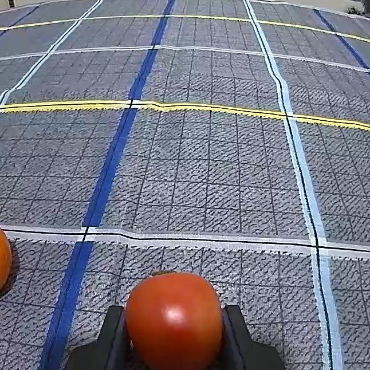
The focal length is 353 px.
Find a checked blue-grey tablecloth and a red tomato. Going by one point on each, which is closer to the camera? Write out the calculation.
Checked blue-grey tablecloth: at (232, 183), depth ≈ 17.7 cm
Red tomato: at (175, 323), depth ≈ 10.0 cm
Depths: 10.0 < 17.7
Closer to the camera: red tomato
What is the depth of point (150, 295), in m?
0.106
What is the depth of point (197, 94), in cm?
23.3
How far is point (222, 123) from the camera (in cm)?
20.9
